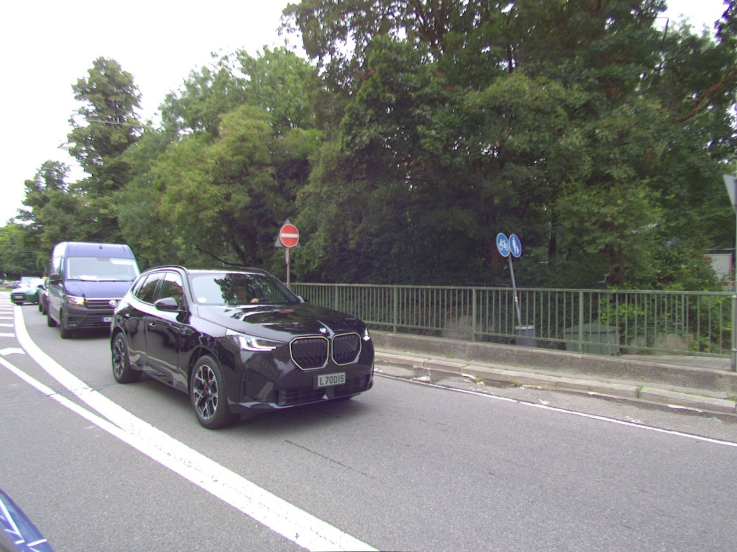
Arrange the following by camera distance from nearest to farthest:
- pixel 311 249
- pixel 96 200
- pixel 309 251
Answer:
pixel 309 251, pixel 311 249, pixel 96 200

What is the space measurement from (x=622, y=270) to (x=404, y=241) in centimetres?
702

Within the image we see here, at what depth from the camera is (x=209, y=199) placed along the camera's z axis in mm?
18941

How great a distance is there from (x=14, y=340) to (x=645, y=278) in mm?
16458

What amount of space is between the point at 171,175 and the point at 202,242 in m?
6.56

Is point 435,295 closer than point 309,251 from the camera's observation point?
Yes

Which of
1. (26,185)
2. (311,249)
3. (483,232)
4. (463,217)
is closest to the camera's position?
(463,217)

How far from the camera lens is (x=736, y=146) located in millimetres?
13519

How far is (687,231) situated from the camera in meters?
13.8

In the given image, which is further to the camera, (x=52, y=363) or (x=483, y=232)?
(x=483, y=232)

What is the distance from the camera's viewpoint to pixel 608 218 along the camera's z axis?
10.9 meters

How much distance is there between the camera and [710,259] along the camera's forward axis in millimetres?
14139

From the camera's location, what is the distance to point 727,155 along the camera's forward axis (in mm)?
13537

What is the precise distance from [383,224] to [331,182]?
517cm

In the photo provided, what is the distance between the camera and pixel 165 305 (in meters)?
5.31

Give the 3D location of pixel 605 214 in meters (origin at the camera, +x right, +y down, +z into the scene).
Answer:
(5.83, -1.48, 11.32)

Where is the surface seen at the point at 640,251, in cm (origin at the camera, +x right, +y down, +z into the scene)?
(710, -62, 1208)

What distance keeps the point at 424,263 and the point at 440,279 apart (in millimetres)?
1185

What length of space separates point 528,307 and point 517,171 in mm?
4095

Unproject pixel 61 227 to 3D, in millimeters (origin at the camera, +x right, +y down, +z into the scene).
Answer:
(-26147, -4037, 38964)

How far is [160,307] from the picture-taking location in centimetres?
535

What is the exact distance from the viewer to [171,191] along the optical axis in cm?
2038
